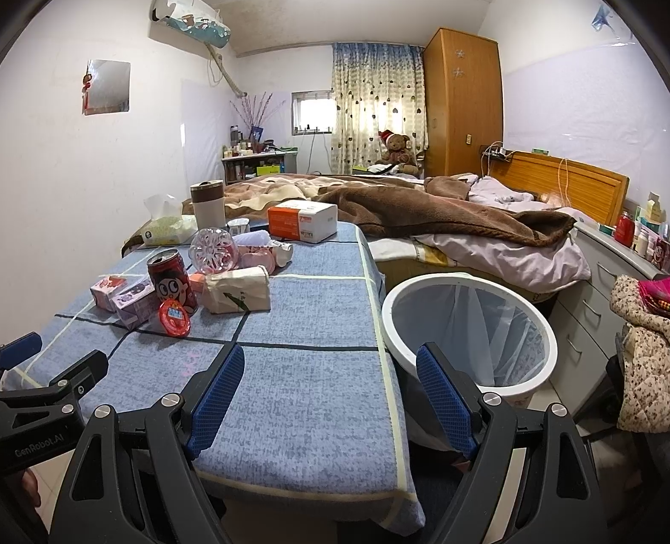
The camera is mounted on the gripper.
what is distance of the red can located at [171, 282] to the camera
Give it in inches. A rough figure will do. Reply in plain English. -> From the lens, the red can located at [171, 282] is about 11 in away.
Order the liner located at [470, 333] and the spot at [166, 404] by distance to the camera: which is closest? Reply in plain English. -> Of the liner located at [470, 333] and the spot at [166, 404], the camera is closer to the spot at [166, 404].
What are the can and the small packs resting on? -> A table covered with a blue cloth
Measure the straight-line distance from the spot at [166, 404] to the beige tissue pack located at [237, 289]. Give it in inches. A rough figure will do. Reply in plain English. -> Taking depth into account, the spot at [166, 404] and the beige tissue pack located at [237, 289] are 10 in apart.
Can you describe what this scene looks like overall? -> This is a lived-in bedroom with a cloth-covered table in front and an unmade bed with a brown blanket behind it. The table holds a group of small items near its far left side, and a white-rimmed bin stands to its right. A wooden wardrobe, a patterned curtain and a teddy bear are at the back of the room.
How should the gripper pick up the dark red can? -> Close the jaws gently around the sides of the can and lift it straight up, keeping it upright in case it isn't empty.
